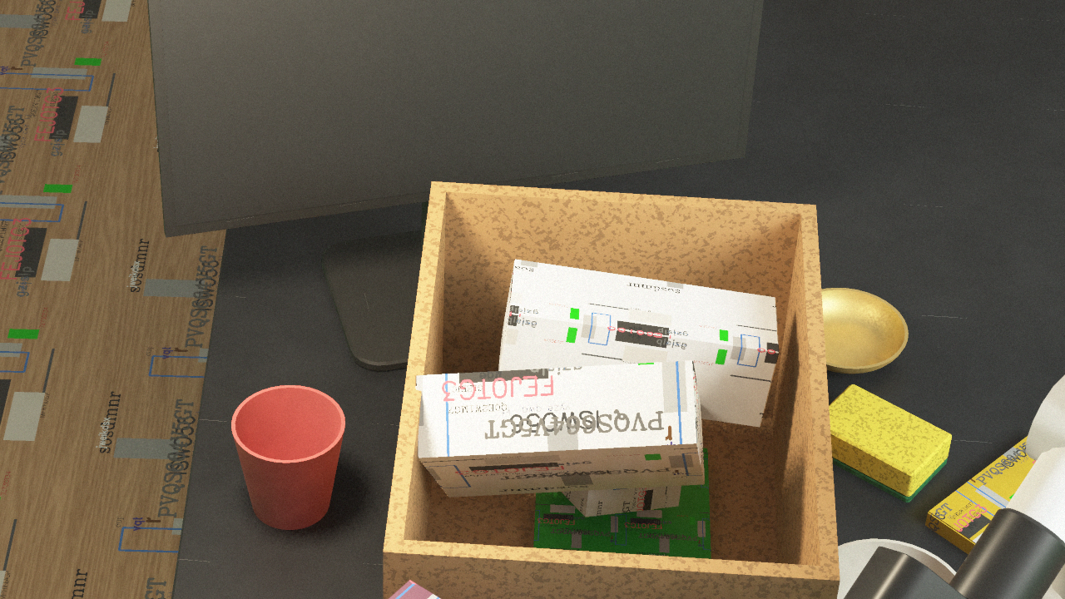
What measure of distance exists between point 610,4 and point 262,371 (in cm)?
42.4

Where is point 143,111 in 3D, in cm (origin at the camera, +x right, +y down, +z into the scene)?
(-55.2, -26.7, 349.6)

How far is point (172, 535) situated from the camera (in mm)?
2865

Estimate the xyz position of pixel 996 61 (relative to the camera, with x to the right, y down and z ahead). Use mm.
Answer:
(464, -238, 2468)

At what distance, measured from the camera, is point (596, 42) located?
6.622 feet

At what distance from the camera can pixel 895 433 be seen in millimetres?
1998

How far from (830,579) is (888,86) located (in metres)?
0.916

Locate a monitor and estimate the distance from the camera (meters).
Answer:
[428,114], 2.019 meters

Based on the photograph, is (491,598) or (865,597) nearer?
(865,597)

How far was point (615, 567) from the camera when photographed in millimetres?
1616

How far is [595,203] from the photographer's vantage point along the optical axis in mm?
1913

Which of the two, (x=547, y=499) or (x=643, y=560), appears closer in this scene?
(x=643, y=560)

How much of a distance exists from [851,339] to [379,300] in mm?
409

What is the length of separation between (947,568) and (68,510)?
1339 millimetres

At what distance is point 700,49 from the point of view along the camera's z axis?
80.81 inches

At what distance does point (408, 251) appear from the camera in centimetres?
218.7

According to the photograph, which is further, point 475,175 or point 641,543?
point 475,175

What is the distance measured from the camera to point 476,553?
1619 millimetres
